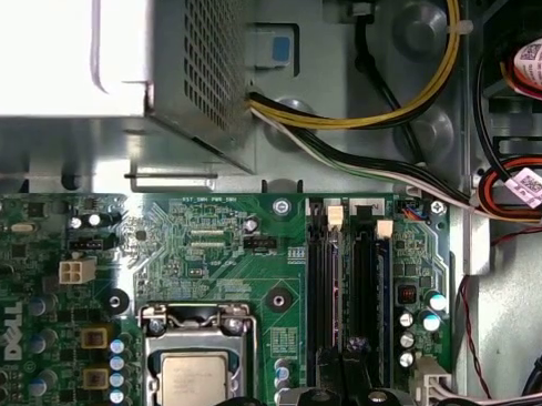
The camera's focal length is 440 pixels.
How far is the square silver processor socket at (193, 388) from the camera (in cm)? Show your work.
Real span: about 3.0 cm
Endpoints: (160, 388), (227, 388)
Span in pixels = 227 - 160 = 67 px
Distance = focal length * real span / span in pixels = 440 * 3.0 / 67 = 19.7 cm
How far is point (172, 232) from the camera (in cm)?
20.3
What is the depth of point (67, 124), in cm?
6.9
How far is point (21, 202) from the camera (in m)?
0.20
